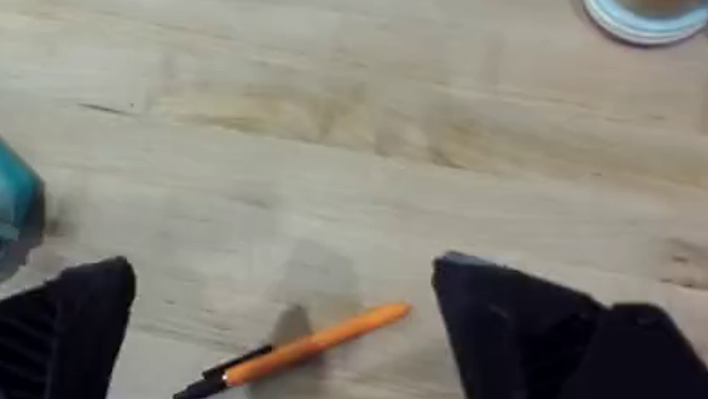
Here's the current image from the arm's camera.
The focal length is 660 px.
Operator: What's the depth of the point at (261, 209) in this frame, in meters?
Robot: I'd estimate 0.405 m.
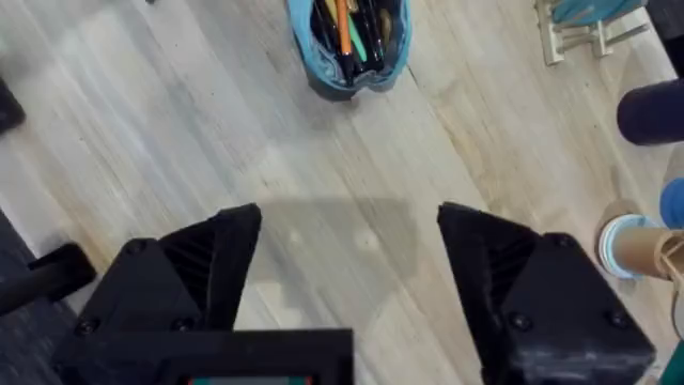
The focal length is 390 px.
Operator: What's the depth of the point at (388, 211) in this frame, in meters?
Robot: I'd estimate 0.456 m.
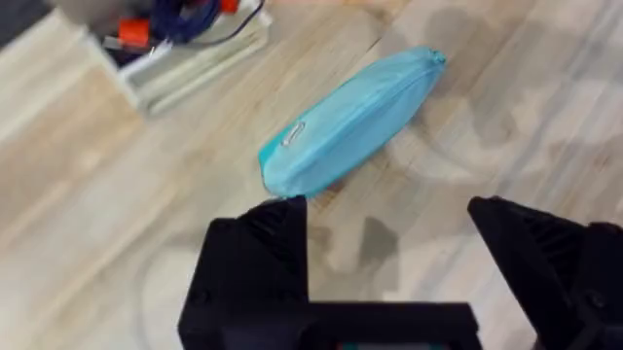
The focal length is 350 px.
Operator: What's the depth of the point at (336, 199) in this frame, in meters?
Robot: I'd estimate 0.416 m.
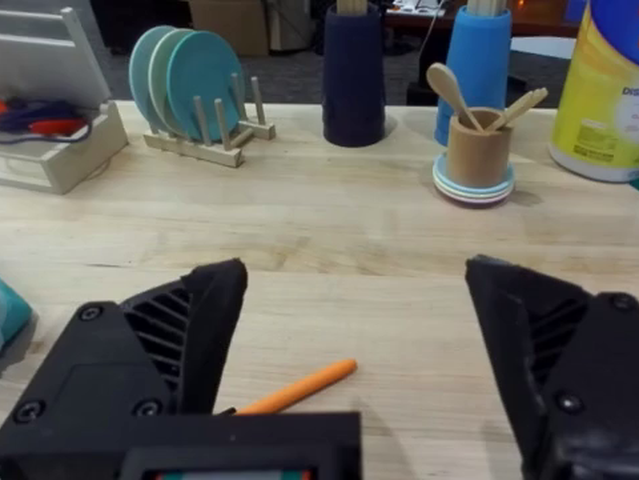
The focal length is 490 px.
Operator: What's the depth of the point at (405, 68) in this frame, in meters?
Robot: I'd estimate 2.769 m.
